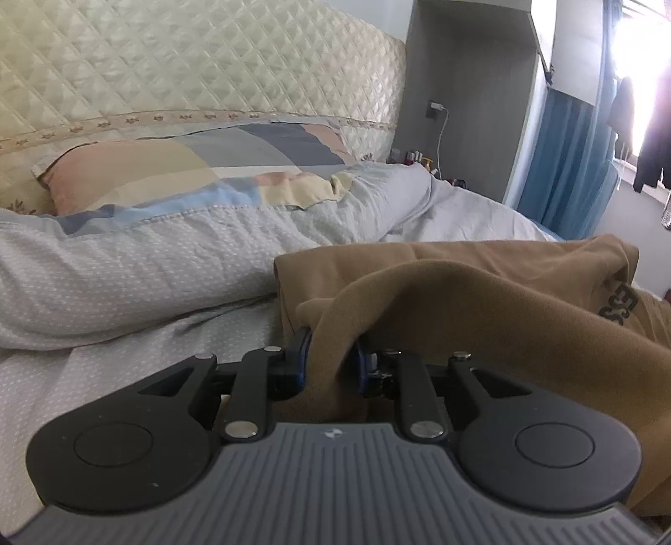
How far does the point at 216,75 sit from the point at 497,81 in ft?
4.207

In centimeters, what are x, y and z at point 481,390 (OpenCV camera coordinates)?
(3.8, 3.2, 7.3)

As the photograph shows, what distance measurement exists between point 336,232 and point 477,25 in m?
1.414

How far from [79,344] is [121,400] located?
0.196 metres

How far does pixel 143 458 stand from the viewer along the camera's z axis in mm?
45

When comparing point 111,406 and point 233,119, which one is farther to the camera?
point 233,119

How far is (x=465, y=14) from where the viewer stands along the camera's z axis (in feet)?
3.124

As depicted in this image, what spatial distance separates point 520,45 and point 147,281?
5.455 feet

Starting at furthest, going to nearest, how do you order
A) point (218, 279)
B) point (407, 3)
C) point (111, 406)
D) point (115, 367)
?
1. point (407, 3)
2. point (218, 279)
3. point (115, 367)
4. point (111, 406)

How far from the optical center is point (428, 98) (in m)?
1.254

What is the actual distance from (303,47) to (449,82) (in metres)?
0.935

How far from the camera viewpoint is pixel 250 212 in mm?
294

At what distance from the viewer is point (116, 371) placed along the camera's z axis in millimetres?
177

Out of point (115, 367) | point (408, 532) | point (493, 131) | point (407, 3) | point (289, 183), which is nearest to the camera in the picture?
point (408, 532)

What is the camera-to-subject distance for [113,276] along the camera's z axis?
0.192 m

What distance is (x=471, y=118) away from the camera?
4.296ft

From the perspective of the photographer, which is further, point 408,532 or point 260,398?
point 260,398

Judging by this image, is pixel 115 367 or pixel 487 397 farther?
pixel 115 367

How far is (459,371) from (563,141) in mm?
2511

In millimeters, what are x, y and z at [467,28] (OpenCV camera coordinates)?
(609, -1145, 1069)

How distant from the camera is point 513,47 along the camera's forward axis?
1.027 m

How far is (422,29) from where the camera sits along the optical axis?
3.338ft

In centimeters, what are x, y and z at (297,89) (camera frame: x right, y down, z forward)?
(-10.6, -46.9, 71.9)
